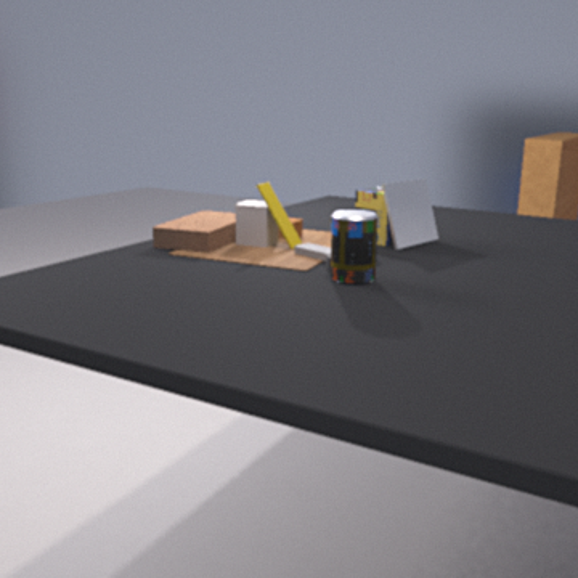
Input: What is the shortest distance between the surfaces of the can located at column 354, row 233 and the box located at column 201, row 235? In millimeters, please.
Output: 266
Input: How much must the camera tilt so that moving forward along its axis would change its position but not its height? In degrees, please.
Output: 16
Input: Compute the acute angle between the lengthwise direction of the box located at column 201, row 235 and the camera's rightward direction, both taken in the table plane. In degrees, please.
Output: 69
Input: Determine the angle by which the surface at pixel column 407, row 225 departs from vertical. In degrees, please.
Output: 18
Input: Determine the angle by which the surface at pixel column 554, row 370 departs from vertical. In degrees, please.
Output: 90
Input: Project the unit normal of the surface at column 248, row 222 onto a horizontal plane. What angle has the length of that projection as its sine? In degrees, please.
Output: 90
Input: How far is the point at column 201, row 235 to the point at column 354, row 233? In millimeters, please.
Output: 339
